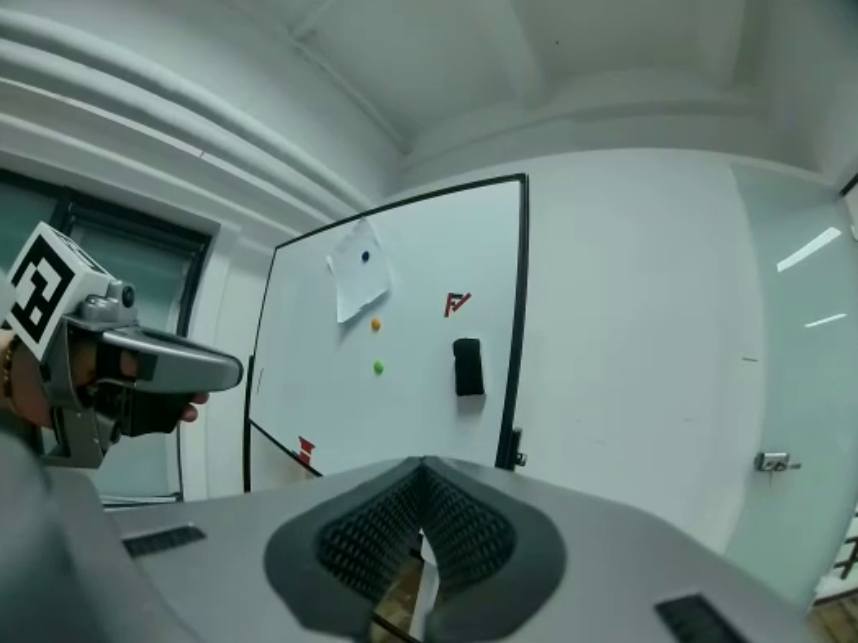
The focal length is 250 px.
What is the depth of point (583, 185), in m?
1.090
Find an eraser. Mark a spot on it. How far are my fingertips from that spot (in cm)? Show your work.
Where the fingertips would meet: pixel (406, 447), depth ≈ 10.7 cm
Eraser: pixel (467, 367), depth ≈ 48.2 cm
Forward = object depth − fingertip depth = 48.2 − 10.7 = 37.5 cm
Right of the fingertips ≈ 9.8 cm
Down from the fingertips ≈ 2.0 cm
Distance = √(forward² + right² + down²) = √(37.5² + 9.8² + 2.0²) = 38.8 cm
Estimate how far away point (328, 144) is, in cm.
148.8
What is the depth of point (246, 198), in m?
1.144
